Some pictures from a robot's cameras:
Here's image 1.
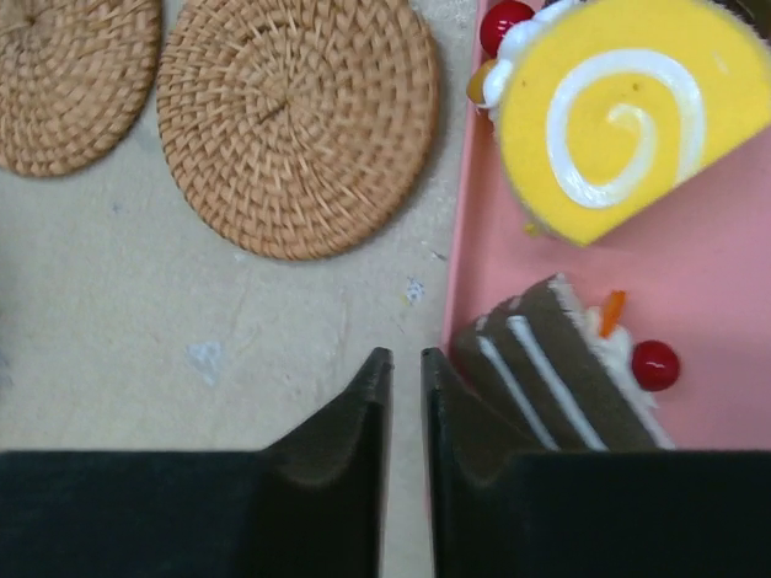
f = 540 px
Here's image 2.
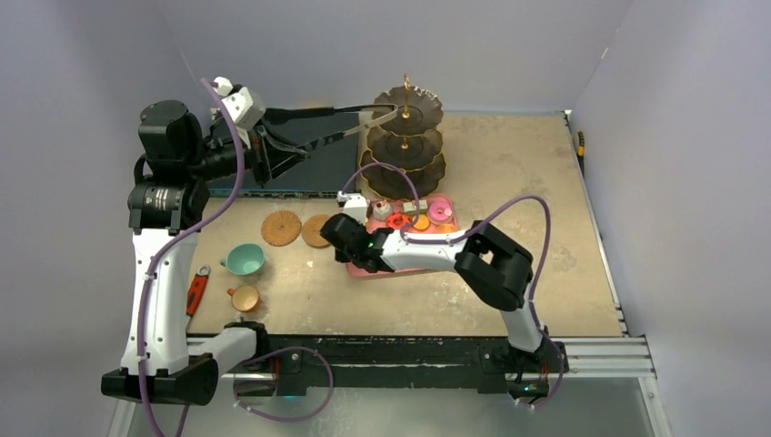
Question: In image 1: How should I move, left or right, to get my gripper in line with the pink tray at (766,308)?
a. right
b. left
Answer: a. right

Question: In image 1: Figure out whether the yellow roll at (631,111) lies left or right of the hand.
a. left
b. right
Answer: b. right

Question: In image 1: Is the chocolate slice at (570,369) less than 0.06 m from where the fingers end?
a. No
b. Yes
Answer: b. Yes

